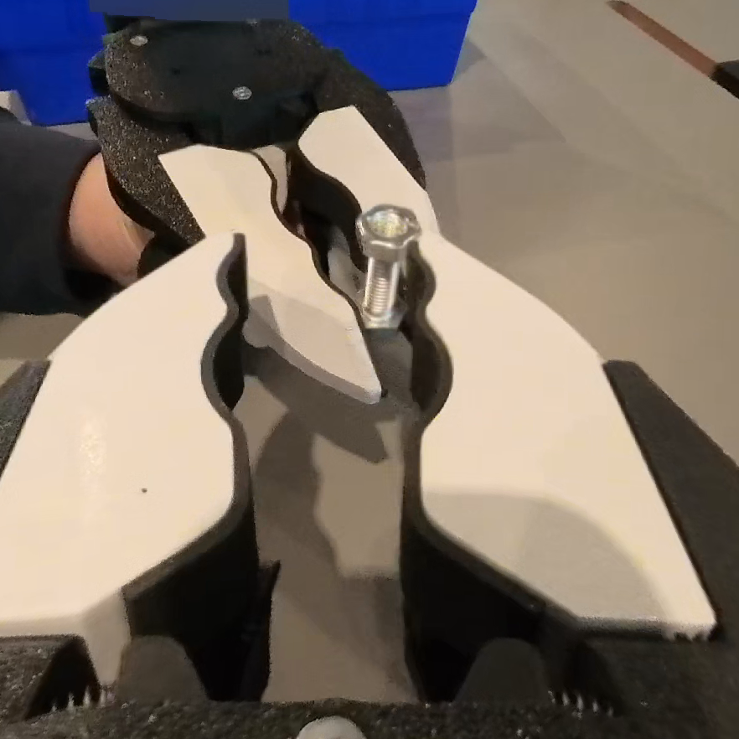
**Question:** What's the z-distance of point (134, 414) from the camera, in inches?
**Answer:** The camera is 3 inches from point (134, 414).

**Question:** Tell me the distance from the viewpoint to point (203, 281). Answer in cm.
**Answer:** Estimated at 11 centimeters.

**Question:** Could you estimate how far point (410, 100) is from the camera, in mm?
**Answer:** Its depth is about 420 millimeters.

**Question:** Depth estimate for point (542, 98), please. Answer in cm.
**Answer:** It's roughly 43 centimeters from the lens.

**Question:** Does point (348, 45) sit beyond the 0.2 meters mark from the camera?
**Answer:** Yes

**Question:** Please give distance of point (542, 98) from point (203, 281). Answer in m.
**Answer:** Around 0.39 meters, point to point.

